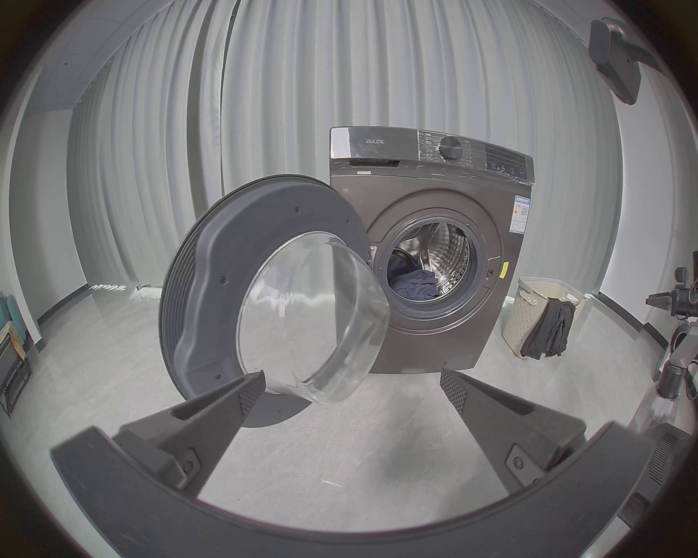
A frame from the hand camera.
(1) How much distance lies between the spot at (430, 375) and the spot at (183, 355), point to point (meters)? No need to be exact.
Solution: I get 0.82m.
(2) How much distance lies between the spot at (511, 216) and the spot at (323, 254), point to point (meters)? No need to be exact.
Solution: I get 0.54m.
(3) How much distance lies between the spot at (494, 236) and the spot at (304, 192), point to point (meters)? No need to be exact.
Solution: I get 0.53m.
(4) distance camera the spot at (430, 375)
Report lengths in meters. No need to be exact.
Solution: Estimated at 0.70m.
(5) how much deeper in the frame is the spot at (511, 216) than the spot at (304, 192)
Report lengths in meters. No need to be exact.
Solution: That's about 0.18m.
